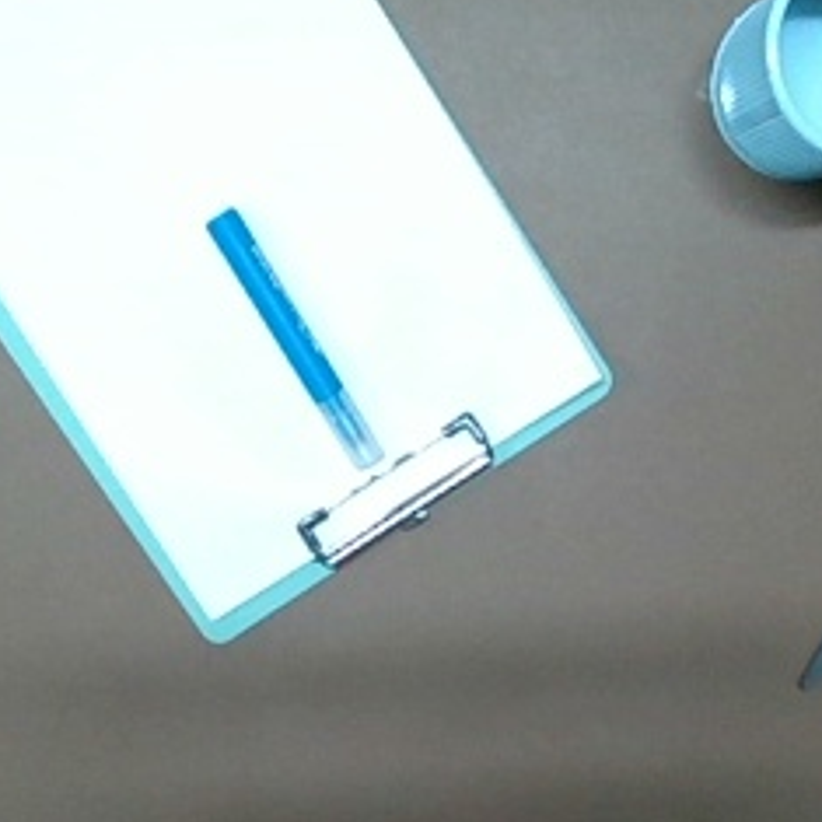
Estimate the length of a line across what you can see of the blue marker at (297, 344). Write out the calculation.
Real span ≈ 12.7 cm
Edges: (219, 214), (369, 463)
Span in the image = √((369 - 219)² + (463 - 214)²) = 291 px
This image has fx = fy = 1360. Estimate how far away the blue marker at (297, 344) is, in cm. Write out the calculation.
Depth = focal length × real span / span in the image = 1360 × 12.7 / 291 = 59.4 cm
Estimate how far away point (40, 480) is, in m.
0.621
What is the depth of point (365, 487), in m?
0.615
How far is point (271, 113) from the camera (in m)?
0.594
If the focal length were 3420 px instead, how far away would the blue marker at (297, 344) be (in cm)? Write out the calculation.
Depth = focal length × real span / span in the image = 3420 × 12.7 / 291 = 149.3 cm
